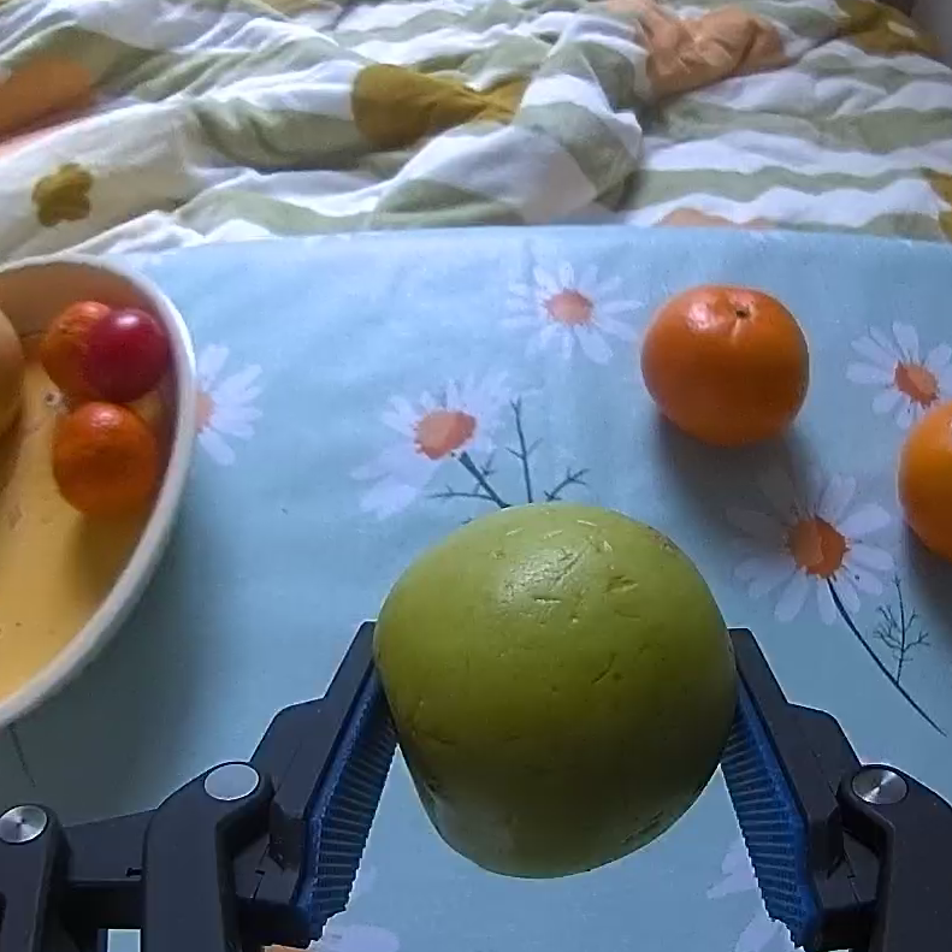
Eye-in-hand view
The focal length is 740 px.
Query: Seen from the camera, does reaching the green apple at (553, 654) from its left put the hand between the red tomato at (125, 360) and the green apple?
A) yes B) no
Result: A
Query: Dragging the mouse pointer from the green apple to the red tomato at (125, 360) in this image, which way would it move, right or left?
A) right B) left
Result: B
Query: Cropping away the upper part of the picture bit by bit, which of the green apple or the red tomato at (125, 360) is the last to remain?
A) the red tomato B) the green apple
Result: B
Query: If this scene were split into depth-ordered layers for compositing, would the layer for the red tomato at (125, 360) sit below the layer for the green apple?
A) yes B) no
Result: A
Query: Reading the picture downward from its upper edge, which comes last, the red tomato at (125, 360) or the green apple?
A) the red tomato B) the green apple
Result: B
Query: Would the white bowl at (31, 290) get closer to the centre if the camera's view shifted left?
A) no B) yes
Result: B
